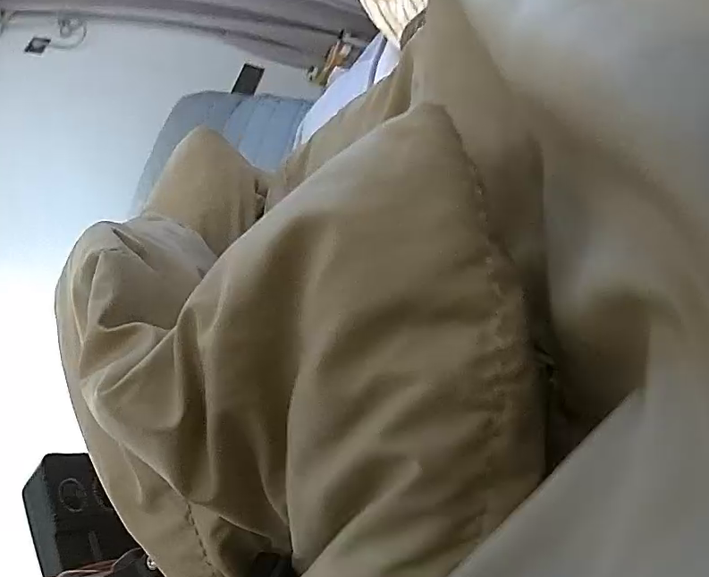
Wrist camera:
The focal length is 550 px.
Estimate how far from the lens the spot at pixel column 43, row 62 is. Round it. Don't use digits. Six feet
Which is nearer to us in this shot, the spot at pixel column 60, row 411 or the spot at pixel column 272, row 10? The spot at pixel column 60, row 411
What's the camera depth reading for the spot at pixel column 113, row 72? Round it. Don't use digits. Six feet
The spot at pixel column 60, row 411 and the spot at pixel column 113, row 72: distance? Round it. Don't use digits. Four feet
Identify whichever of the spot at pixel column 263, row 98 and the spot at pixel column 425, row 345 lies farther from the camera. The spot at pixel column 263, row 98
Along the viewing direction, how far away is the spot at pixel column 171, row 128? Round it. Don't use digits. Six feet
In the actual world, the spot at pixel column 43, row 62 is how far from the spot at pixel column 272, row 10? Round it. Don't use digits. Three feet
